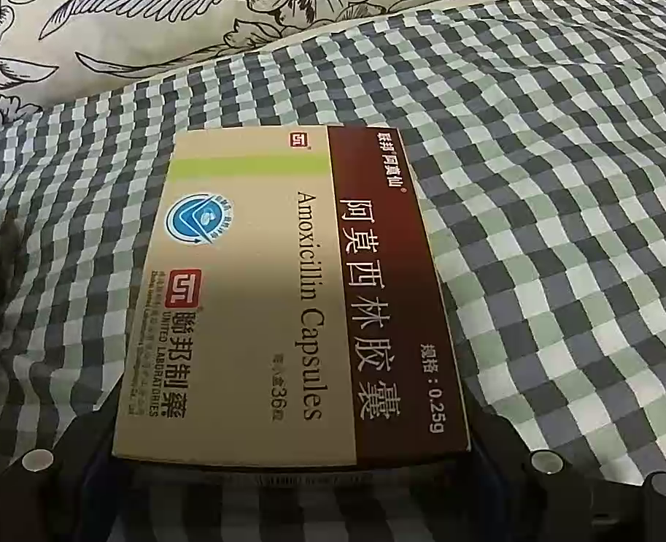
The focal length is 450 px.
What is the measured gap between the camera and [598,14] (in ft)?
0.712

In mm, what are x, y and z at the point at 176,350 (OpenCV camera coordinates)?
(-33, 17, 90)

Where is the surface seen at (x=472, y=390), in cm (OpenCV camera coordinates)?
(3.5, 3.0, 10.7)

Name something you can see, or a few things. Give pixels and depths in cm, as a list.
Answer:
- medicine box (292, 294): 9.9 cm

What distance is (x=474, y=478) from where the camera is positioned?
3.16 inches

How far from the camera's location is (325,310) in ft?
0.318

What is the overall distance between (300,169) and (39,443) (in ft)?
0.375

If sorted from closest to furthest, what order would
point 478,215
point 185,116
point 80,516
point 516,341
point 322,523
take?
point 80,516 → point 322,523 → point 516,341 → point 478,215 → point 185,116

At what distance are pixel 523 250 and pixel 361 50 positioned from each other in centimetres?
15.7

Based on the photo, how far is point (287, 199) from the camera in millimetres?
115

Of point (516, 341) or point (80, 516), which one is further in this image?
point (516, 341)

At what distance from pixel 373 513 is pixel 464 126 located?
0.148 m

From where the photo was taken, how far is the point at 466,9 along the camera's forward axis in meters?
0.236

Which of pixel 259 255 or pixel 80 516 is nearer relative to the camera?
pixel 80 516

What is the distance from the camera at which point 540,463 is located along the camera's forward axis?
0.243 ft

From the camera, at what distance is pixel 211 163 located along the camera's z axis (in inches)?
4.82

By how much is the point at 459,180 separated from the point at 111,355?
0.429ft

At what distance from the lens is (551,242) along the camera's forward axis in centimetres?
13.0
